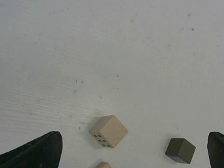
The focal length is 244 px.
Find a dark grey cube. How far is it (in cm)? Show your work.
Position in the image: (180, 150)
Opposite edges: (168, 145), (192, 155)
Size in the image = √((192 − 168)² + (155 − 145)²) = 26 px
True size ≈ 4.0 cm
Distance from the camera = focal length × true size ÷ size in the image = 244 × 4.0 ÷ 26 = 37.5 cm
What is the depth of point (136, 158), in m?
0.345
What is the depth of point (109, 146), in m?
0.300
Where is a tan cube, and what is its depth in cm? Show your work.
Position in the image: (109, 130)
Opposite edges: (98, 141), (119, 121)
Size in the image = √((119 − 98)² + (141 − 121)²) = 29 px
True size ≈ 3.8 cm
Distance from the camera = focal length × true size ÷ size in the image = 244 × 3.8 ÷ 29 = 32.0 cm
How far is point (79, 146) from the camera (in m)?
0.300
